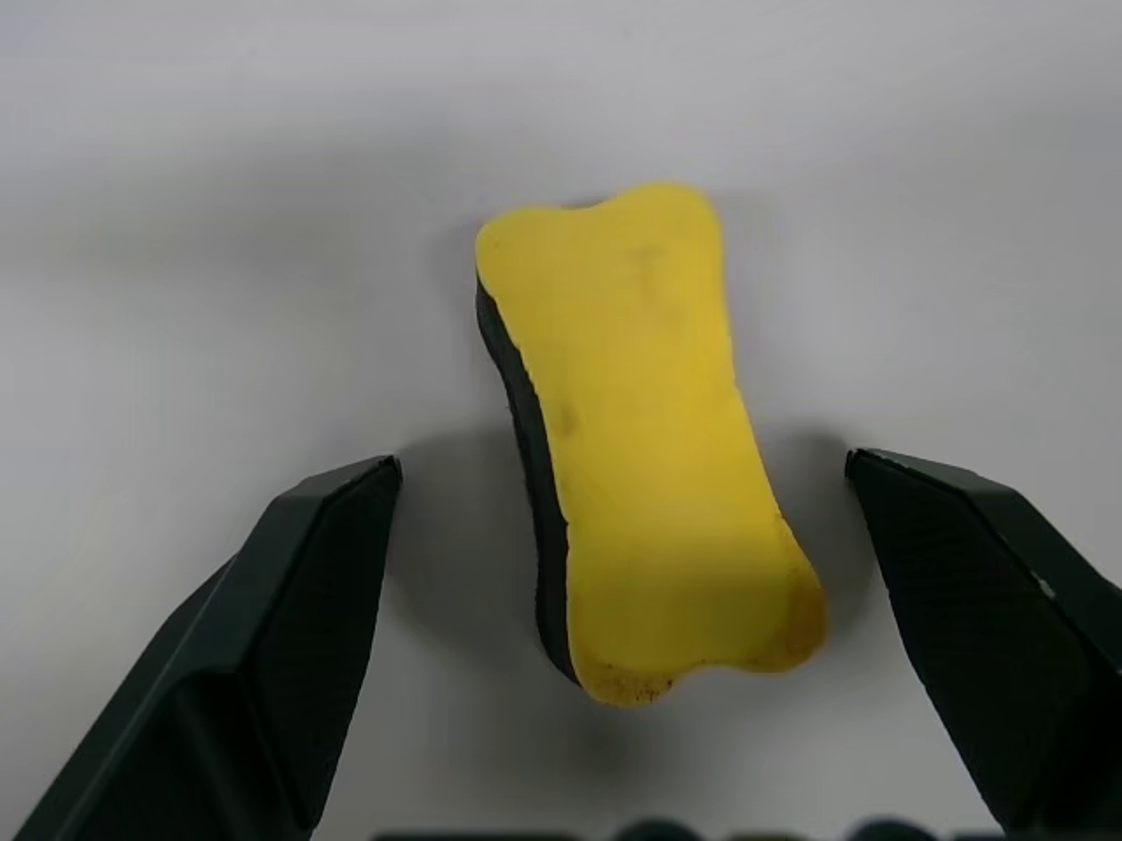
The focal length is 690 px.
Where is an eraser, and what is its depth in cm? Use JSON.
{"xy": [640, 440], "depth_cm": 9.3}
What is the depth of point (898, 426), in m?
0.11
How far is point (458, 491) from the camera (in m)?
0.11
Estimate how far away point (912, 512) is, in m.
0.09
